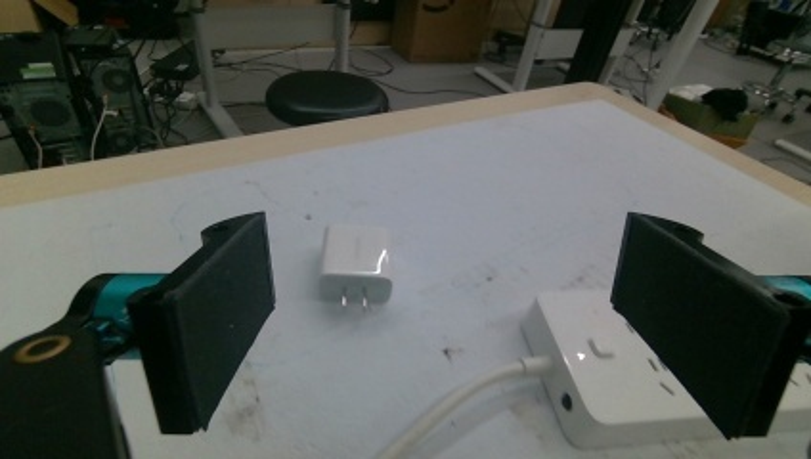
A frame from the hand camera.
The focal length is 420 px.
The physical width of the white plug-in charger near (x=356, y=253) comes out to 4.2 centimeters.
